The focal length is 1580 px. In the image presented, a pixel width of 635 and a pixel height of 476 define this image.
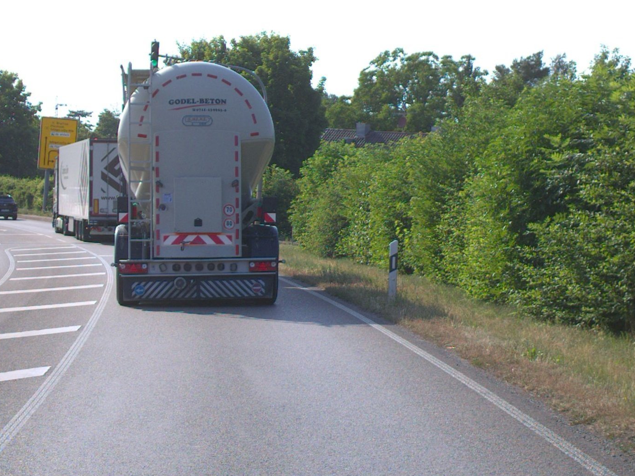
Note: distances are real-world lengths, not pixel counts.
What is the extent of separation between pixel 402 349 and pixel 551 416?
5320 mm

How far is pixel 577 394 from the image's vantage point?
12790 millimetres

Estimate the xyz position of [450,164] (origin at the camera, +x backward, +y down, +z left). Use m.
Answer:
(-30.26, -1.39, -2.54)

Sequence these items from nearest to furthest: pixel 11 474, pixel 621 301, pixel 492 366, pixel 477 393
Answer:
pixel 11 474 → pixel 477 393 → pixel 492 366 → pixel 621 301

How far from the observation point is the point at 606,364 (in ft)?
52.4

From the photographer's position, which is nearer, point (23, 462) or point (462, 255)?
point (23, 462)

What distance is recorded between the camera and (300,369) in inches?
595

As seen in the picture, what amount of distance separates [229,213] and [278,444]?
44.8ft

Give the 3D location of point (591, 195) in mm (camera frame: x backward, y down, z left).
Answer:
(-21192, -557, -3654)

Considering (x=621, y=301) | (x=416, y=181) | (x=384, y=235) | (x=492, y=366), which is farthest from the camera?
(x=384, y=235)

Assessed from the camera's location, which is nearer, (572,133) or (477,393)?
(477,393)

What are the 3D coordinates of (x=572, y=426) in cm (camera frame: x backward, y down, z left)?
(-1121, 132, -180)

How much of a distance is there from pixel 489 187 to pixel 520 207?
426 cm

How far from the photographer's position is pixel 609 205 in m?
19.6

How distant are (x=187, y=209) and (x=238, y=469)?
14843 mm

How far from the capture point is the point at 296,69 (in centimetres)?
7985

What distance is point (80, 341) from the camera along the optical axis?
18.0 m

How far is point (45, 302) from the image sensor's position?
25.4m

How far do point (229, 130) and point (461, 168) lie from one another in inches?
274

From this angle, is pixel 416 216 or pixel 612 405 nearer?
pixel 612 405

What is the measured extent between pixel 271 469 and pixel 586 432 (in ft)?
8.92

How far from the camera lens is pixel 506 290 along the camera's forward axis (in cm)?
2361

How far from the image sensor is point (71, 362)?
51.4ft
